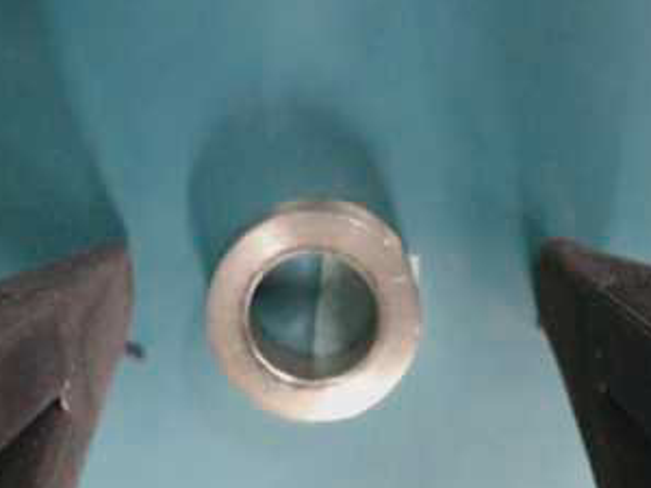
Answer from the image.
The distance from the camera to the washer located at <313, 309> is 14.3 cm.
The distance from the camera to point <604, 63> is 13.8 cm.
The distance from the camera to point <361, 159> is 14.0 cm.
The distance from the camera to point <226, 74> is 13.9 cm.
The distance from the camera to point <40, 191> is 14.1 cm.
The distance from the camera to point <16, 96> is 13.9 cm.
